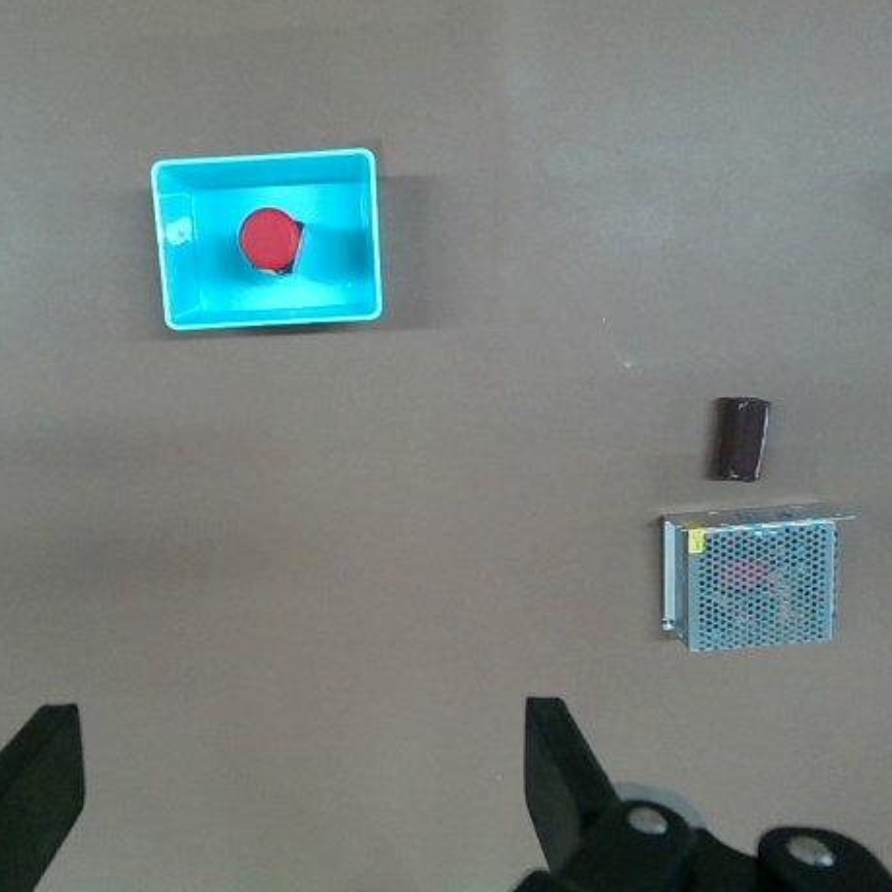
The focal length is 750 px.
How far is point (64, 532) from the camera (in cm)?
59.8
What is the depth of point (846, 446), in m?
0.579
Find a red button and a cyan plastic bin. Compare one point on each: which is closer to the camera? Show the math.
Red button: at (268, 233), depth ≈ 47.9 cm
Cyan plastic bin: at (214, 289), depth ≈ 56.2 cm
Compare the depths: 47.9 < 56.2
Closer to the camera: red button
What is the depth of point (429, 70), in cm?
53.4
